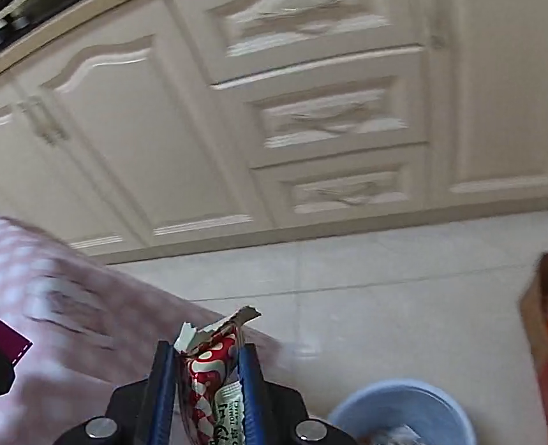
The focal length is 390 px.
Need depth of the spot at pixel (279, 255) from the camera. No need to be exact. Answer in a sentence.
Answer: Measured from the camera, the spot at pixel (279, 255) is 1.09 meters away.
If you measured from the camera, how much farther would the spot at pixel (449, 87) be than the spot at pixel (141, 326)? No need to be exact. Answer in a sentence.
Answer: Behind the spot at pixel (141, 326), at a greater camera distance, sits the spot at pixel (449, 87), by 0.36 meters.
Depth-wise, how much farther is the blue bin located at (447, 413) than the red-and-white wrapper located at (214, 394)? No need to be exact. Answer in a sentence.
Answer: Compared with the red-and-white wrapper located at (214, 394), the blue bin located at (447, 413) is farther from the lens by 0.41 meters.
